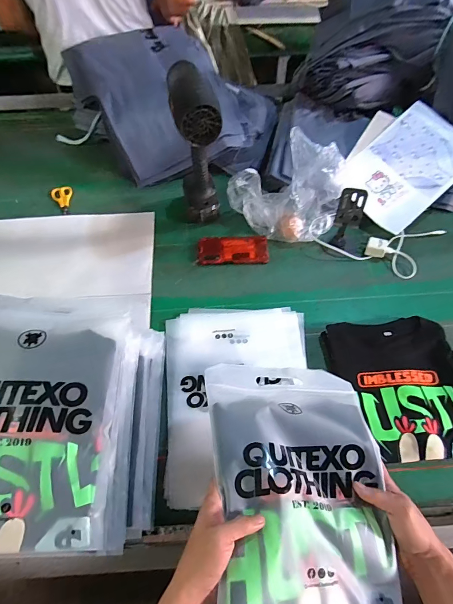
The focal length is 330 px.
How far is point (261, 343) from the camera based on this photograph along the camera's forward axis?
69.3cm

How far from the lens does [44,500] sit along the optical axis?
36.0 cm

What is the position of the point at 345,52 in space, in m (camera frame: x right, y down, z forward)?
(0.309, -0.630, 0.958)

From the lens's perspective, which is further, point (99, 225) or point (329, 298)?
point (99, 225)

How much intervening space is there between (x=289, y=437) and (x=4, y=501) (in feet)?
1.156

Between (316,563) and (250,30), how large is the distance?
1980mm

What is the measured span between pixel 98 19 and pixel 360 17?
761 millimetres

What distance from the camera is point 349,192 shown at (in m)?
0.781

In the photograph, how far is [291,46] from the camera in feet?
5.715

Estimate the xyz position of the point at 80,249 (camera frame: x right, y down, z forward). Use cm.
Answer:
(-36.0, -11.9, 84.2)

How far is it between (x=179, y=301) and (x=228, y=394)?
0.321 metres

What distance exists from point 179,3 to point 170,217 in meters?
0.761

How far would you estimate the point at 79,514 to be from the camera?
0.358 metres

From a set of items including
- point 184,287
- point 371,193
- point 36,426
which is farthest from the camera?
point 371,193

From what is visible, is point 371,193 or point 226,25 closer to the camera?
point 371,193

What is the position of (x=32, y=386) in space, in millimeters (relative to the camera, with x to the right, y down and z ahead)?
(-249, 113, 415)

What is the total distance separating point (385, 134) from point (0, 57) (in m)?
1.911

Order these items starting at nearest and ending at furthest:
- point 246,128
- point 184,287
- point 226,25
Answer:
1. point 184,287
2. point 246,128
3. point 226,25

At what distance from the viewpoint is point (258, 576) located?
317 mm

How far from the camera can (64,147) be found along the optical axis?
112.8cm

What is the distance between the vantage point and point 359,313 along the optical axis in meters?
0.750

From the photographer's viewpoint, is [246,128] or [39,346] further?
[246,128]

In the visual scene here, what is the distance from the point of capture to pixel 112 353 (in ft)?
1.511
